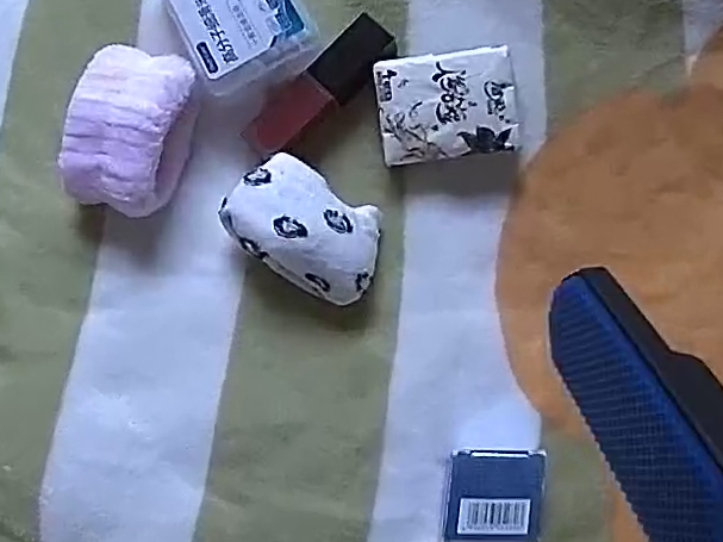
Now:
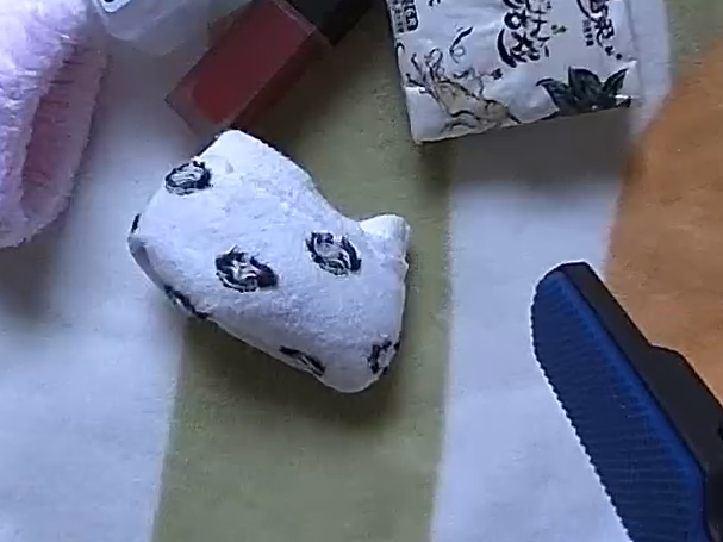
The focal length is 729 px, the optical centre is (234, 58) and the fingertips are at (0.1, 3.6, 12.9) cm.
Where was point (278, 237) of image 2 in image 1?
[308, 210]
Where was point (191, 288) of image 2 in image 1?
[258, 237]
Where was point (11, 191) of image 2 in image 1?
[151, 180]
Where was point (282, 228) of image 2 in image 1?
[311, 206]
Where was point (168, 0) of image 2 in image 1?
[246, 75]
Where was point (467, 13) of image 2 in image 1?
[419, 93]
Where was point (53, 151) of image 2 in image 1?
[171, 160]
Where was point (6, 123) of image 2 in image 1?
[152, 140]
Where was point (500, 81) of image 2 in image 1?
[437, 132]
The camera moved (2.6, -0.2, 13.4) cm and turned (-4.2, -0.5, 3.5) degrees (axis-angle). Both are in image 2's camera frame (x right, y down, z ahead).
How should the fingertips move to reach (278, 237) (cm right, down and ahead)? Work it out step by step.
Match in image 1: (308, 210)
Lens distortion: small
Corrected for the turn = (308, 210) rotated by (4.2, 0.5, -3.5) degrees = (321, 150)
Shift in y = 150 - 237 = -87 px
Pixels from centre = 150 - 58 = 92 px
Depth = (focal length * move down - pixels from centre * move ahead) / shift = (729 * (-0.2) - 92 * 13.4) / (-87) = (-145.8 - 1232.8) / (-87) = -1378.6 / (-87) = 15.8 cm
Right of the camera = (x - centre x) * depth / focal length = (278 - 234) * 15.8 / 729 = 1.0 cm
Down from the camera = (y - centre y) * depth / focal length = (237 - 58) * 15.8 / 729 = 3.9 cm
Offset = (right, down, depth) - fingertips = (1.0, 3.9, 15.8) - (0.1, 3.6, 12.9) = (0.9, 0.3, 2.9) cm
Would closing now pinch that exact spot? no
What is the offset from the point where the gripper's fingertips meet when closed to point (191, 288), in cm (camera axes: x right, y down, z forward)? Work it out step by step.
Match in image 1: (258, 237)
Lens distortion: small
Corrected for the turn = (258, 237) rotated by (4.2, 0.5, -3.5) degrees = (273, 179)
Shift in y = 179 - 288 = -109 px
Pixels from centre = 179 - 58 = 121 px
Depth = (focal length * move down - pixels from centre * move ahead) / shift = (729 * (-0.2) - 121 * 13.4) / (-109) = (-145.8 - 1621.4) / (-109) = -1767.2 / (-109) = 16.2 cm
Right of the camera ≈ -1.0 cm
Down from the camera ≈ 5.3 cm
Offset = (right, down, depth) - fingertips = (-1.0, 5.3, 16.2) - (0.1, 3.6, 12.9) = (-1.1, 1.7, 3.3) cm
Would closing now pinch that exact spot? no
